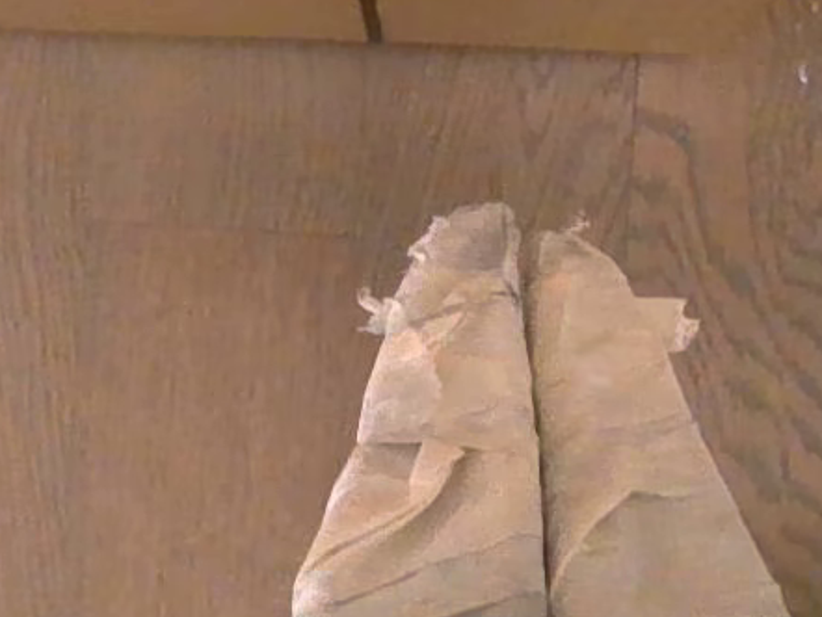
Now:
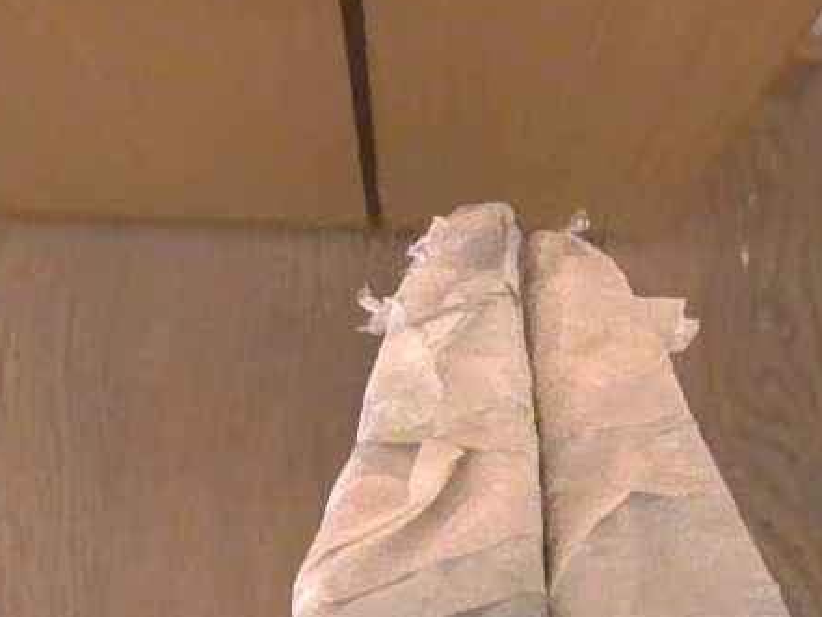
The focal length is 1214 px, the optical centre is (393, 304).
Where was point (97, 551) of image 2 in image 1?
[75, 408]
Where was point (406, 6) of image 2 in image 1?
out of view
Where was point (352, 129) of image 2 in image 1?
out of view
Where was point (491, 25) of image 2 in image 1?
out of view
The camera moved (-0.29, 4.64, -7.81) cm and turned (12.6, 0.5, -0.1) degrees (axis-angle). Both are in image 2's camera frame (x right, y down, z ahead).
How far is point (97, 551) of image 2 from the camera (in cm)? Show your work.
In image 1: (75, 408)
Lens distortion: small
Without the rotation = (75, 408) rotated by (-12.6, -0.5, 0.1) degrees = (49, 687)
Disparity in y = 687 - 551 = 136 px
Pixels from centre = 687 - 304 = 383 px
Depth = (focal length * move down - pixels from centre * move ahead) / disparity = (1214 * 4.64 - 383 * (-7.81)) / 136 = (5632.96 - (-2991.23)) / 136 = 8624.19 / 136 = 63.4 cm
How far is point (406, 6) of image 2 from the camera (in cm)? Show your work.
In image 1: out of view, so can't triangulate
Estimated depth ≈ 40.1 cm
